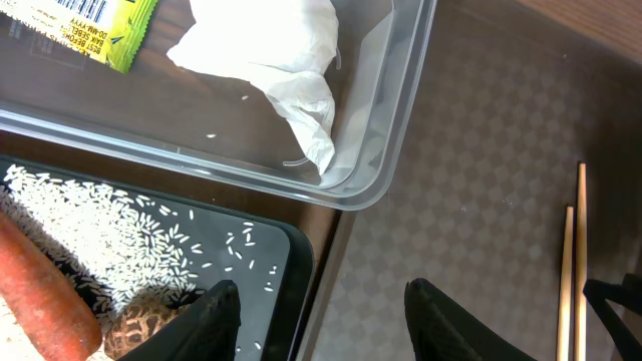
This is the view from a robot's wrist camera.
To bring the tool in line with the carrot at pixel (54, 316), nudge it left.
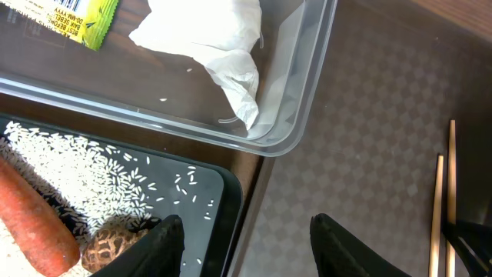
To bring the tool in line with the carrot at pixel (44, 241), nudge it left.
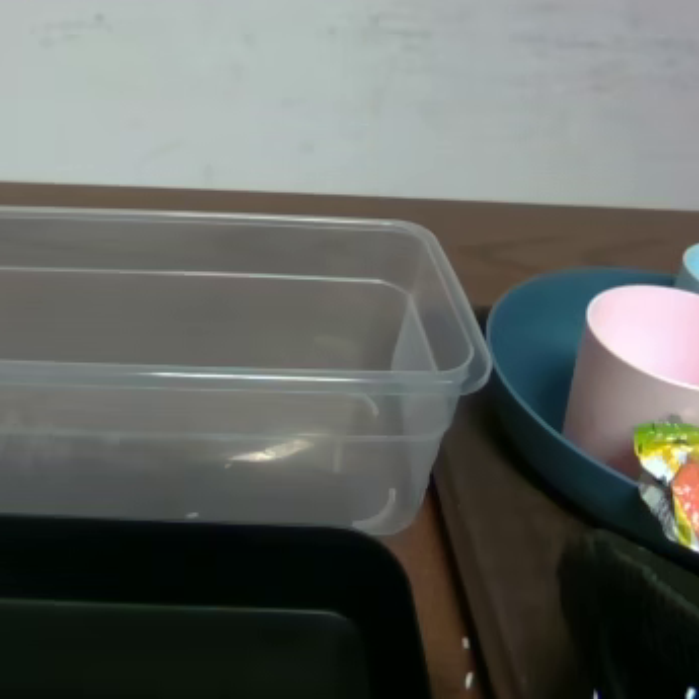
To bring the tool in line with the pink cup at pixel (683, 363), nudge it right.
